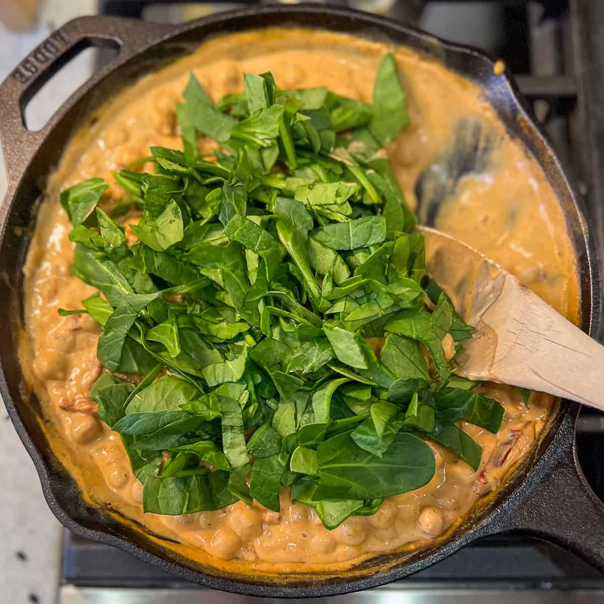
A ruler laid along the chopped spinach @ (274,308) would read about 20 centimeters.
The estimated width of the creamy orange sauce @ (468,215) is 27 centimeters.
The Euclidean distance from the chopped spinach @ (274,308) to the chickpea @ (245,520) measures 9 centimeters.
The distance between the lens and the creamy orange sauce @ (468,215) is 45 centimeters.
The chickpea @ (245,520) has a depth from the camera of 39 centimeters.
